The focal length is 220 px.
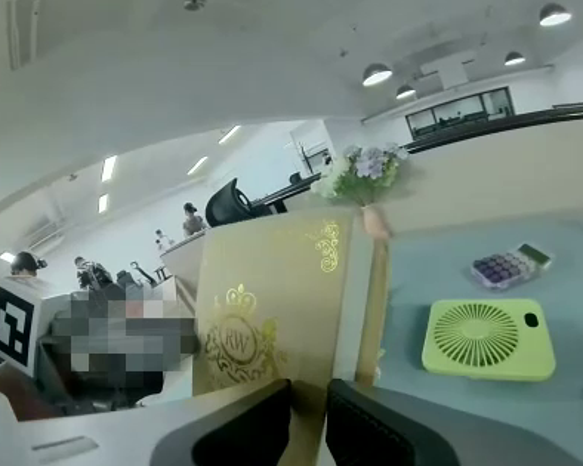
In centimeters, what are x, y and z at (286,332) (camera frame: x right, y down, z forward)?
(-0.3, 5.1, 10.8)

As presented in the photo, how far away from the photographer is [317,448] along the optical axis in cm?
8.2

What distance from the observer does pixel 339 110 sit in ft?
16.43

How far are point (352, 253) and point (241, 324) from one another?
78mm

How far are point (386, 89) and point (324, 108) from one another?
211.4 cm

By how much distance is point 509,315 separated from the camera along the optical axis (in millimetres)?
203

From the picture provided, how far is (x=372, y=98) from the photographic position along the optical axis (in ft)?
17.87

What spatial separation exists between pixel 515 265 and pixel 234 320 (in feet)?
1.50

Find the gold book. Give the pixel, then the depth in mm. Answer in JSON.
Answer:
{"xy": [267, 301], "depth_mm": 119}

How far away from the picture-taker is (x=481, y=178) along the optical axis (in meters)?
0.48

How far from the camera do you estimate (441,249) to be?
486 mm

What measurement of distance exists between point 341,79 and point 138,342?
18.573ft

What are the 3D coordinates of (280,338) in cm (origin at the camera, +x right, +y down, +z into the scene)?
(-0.7, 5.5, 10.9)

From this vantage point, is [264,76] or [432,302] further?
[264,76]

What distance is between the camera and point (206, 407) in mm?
61

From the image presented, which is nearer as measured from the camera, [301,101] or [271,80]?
[271,80]

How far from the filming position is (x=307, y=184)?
2.855 ft
